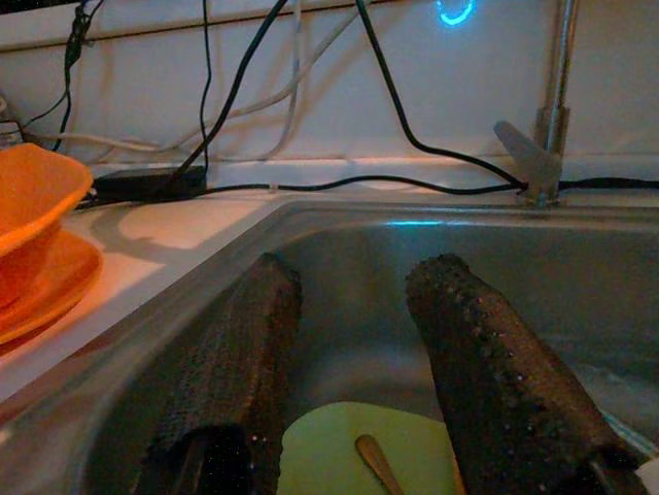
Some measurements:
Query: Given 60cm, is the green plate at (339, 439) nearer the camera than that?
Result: Yep.
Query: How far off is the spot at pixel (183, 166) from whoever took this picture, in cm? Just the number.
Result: 50
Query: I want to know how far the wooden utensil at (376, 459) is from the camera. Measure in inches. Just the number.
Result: 14
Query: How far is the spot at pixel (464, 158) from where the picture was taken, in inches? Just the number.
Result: 16
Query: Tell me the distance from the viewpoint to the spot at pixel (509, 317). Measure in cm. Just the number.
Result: 7
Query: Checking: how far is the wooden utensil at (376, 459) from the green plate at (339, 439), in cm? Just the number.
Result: 3
